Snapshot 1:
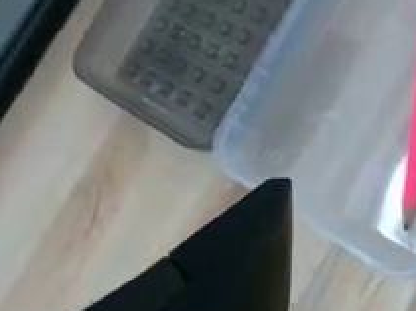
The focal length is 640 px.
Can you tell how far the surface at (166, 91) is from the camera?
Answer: approx. 0.414 metres
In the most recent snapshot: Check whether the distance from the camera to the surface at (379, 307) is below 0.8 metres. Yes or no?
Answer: yes
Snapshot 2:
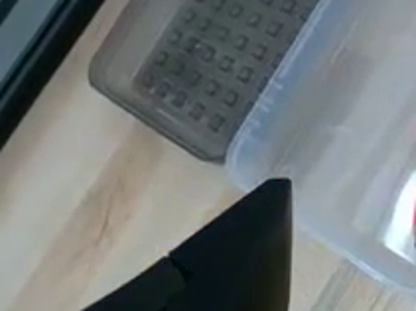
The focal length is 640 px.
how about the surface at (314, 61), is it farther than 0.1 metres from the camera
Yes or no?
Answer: yes
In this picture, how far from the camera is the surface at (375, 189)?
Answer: approx. 0.329 metres
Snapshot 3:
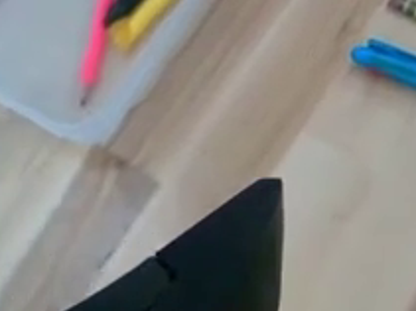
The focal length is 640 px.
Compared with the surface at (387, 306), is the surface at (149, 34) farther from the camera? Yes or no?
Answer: yes
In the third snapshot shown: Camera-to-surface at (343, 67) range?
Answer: approx. 0.330 metres
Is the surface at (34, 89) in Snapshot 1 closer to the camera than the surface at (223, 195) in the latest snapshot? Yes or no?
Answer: no
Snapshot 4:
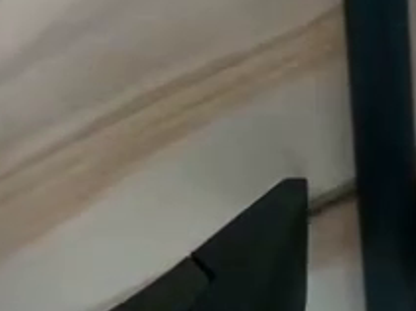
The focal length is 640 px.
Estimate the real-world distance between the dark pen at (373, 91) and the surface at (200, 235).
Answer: approx. 0.043 metres
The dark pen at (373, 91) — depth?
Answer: approx. 0.096 metres
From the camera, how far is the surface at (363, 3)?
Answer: approx. 0.093 metres
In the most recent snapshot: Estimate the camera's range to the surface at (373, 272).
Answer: approx. 0.106 metres
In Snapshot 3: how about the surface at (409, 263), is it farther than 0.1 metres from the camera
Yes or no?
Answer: yes
